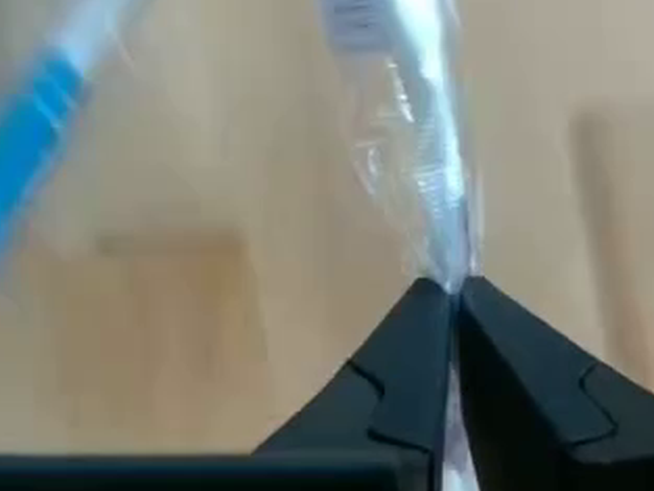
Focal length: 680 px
Prompt: Estimate how far from the lens the surface at [611, 274] is. No need to be exact.
Response: 17 cm

Prompt: Please compute the straight-line distance between the surface at [650, 385] and the surface at [272, 312]. No need to be exact.
Response: 10 cm

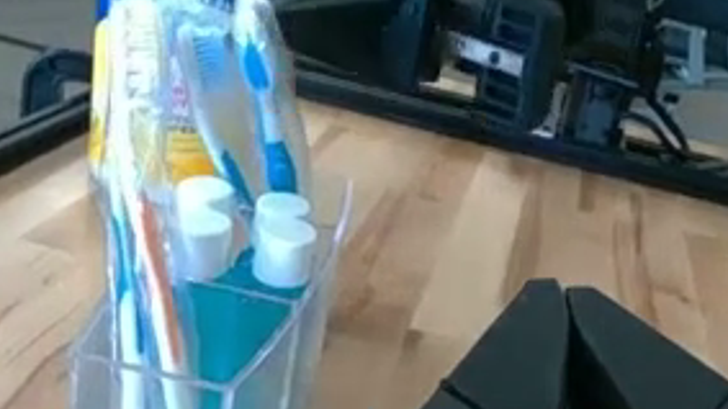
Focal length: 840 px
Prompt: Estimate how far from the lens the surface at [508, 9] is. No need to be exact.
Response: 34 cm

Prompt: Please compute the straight-line distance between the surface at [508, 9] and the surface at [523, 345]. No need to be exact.
Response: 28 cm

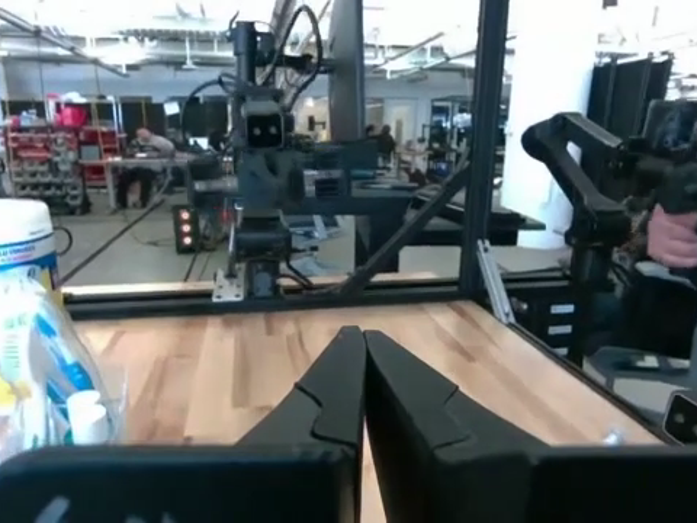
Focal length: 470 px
Prompt: Estimate how far from the lens the surface at [468, 430] is. No need to be exact.
Response: 6 cm

Prompt: Please compute the straight-line distance between the surface at [38, 433] and the surface at [283, 420]. No need to be exact.
Response: 20 cm

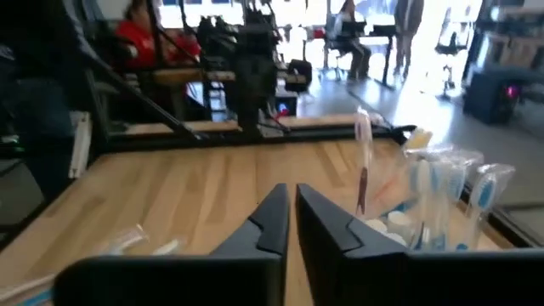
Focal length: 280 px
Prompt: Estimate how far from the lens the surface at [214, 229] is. No need to be exact.
Response: 42 cm

Prompt: Please compute the straight-line distance between the surface at [487, 55] and the surface at [413, 111]. No need to be exact.
Response: 117 cm

